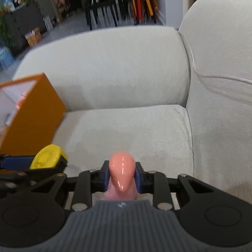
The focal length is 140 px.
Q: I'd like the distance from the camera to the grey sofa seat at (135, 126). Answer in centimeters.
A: 28.4 cm.
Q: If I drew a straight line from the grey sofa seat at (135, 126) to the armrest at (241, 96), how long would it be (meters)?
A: Looks like 0.199 m.
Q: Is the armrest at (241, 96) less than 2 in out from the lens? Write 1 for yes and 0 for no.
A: 0
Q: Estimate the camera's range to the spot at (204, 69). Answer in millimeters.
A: The camera is 218 mm from the spot at (204, 69).
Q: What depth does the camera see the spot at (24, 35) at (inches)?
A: About 75.7 in from the camera.
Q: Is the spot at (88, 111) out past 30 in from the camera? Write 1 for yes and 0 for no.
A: 0
